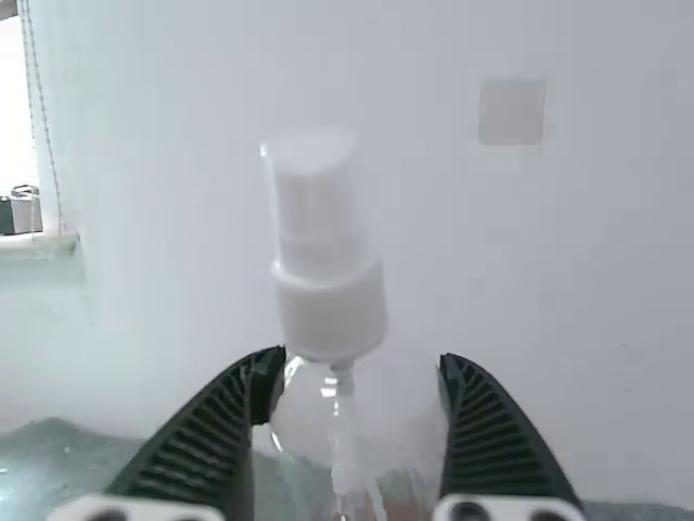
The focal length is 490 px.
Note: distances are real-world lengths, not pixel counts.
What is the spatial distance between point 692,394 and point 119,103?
67.9 centimetres

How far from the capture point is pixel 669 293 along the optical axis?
17.10 inches

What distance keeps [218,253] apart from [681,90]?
486mm

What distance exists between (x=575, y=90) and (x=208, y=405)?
0.436m

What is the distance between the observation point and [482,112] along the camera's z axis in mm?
456

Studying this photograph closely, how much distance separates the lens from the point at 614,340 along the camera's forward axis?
457 mm

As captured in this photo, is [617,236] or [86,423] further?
[86,423]

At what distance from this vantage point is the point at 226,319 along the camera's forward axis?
600mm

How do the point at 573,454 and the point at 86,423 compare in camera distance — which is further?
the point at 86,423

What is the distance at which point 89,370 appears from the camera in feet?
2.299

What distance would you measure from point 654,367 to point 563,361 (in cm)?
7.7

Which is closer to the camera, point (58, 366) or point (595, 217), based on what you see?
point (595, 217)

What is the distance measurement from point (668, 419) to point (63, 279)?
2.440 ft

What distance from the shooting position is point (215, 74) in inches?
21.45

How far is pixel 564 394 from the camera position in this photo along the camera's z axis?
0.486m

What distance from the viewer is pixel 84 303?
683 mm

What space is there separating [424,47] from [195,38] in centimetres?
25.5

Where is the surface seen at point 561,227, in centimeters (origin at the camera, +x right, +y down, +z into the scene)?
(19.9, -2.8, 45.0)

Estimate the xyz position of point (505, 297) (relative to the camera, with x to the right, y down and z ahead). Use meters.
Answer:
(0.159, 0.039, 0.481)

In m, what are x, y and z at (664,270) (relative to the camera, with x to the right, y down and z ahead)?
(0.282, 0.011, 0.432)

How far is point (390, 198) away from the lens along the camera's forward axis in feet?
1.636
